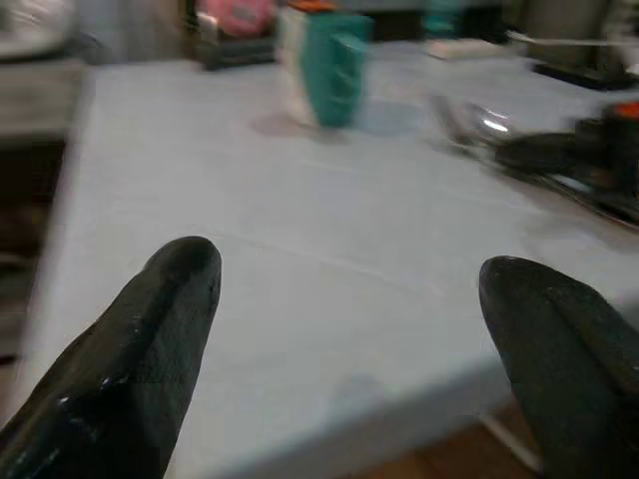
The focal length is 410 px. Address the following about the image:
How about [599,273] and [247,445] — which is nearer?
[247,445]

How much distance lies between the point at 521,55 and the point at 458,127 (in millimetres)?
539

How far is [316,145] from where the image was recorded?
36.8 centimetres

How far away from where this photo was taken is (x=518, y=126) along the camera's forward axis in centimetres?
40.9

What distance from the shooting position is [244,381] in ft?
0.523

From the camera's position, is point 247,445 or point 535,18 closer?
point 247,445

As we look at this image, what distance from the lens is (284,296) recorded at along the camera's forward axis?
201 millimetres

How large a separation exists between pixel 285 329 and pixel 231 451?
0.193ft

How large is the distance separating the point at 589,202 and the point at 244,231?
9.09 inches

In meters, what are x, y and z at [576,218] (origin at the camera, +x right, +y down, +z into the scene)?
(0.166, -0.014, 0.264)

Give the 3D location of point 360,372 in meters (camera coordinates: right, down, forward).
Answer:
(0.015, 0.054, 0.165)

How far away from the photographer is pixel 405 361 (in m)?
0.169

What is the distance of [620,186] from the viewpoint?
0.250m

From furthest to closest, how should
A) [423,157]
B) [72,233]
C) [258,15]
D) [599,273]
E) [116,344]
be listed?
[258,15] → [423,157] → [72,233] → [599,273] → [116,344]

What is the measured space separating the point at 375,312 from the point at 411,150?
0.208 metres

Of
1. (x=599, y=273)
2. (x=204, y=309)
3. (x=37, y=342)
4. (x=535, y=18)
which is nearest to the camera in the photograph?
(x=204, y=309)

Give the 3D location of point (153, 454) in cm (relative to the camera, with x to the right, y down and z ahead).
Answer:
(-2.8, 3.5, 6.5)

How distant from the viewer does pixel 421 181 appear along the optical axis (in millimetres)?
308

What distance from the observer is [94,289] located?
0.207 m

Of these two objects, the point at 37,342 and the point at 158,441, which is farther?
the point at 37,342

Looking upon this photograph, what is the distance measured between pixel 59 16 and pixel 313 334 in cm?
88.9

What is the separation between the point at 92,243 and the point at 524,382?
242mm

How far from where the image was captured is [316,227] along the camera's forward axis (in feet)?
0.837
